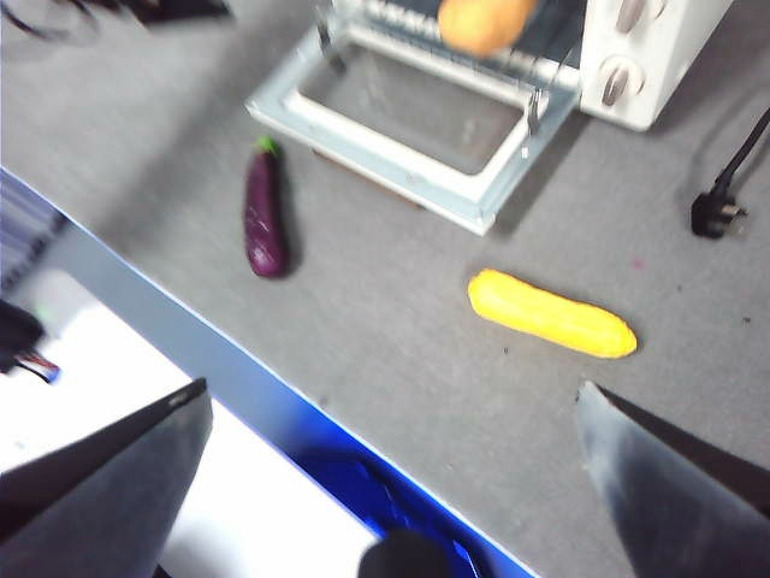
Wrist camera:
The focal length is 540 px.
After exchanging the two side halves of this picture, would the left half contain the eggplant? Format: JSON
Answer: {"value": "no"}
Starting from the centre of the picture, which direction leads away from the eggplant, right or left? Format: JSON
Answer: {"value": "right"}
